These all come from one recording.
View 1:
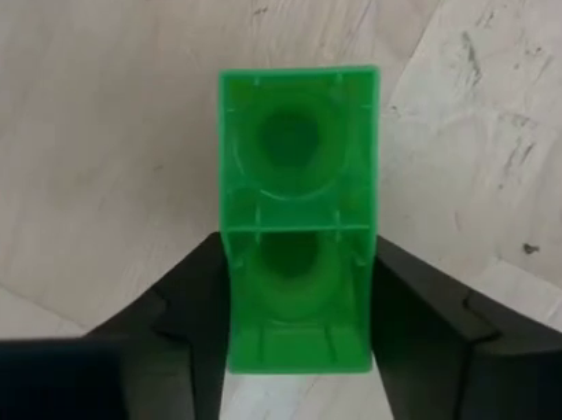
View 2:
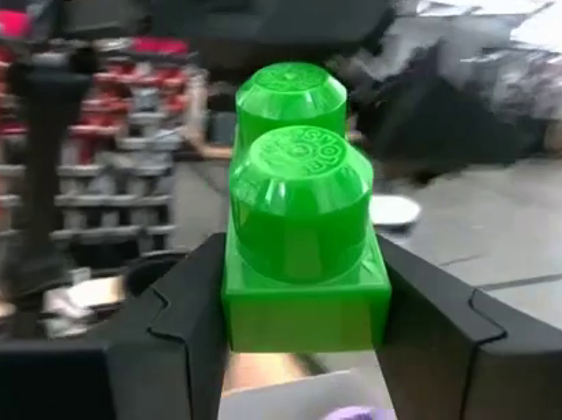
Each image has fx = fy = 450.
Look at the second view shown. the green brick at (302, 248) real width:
25 mm
